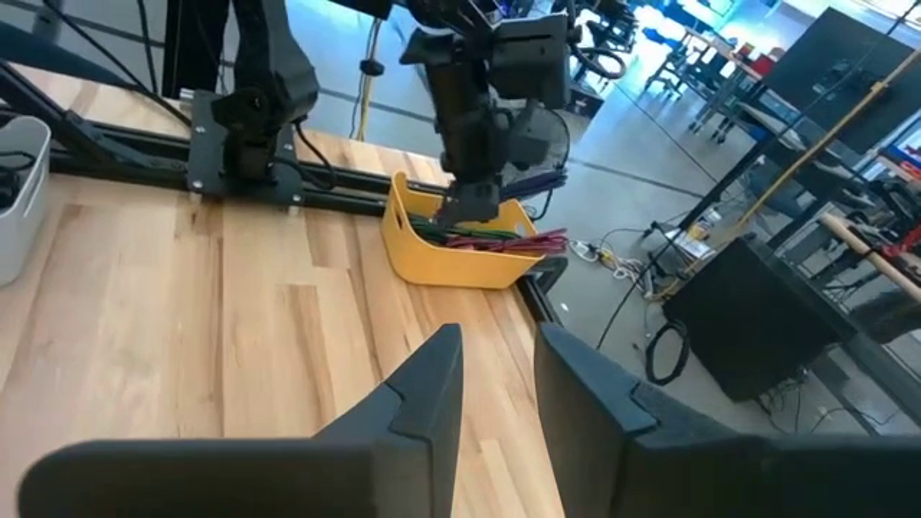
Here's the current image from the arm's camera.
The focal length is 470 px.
how far do the fingers have to go forward to get to the yellow bin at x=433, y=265 -> That'd be 42.1cm.
Where is the yellow bin left-right relative to the gripper fingers, and how far? -> About 3.8cm to the left.
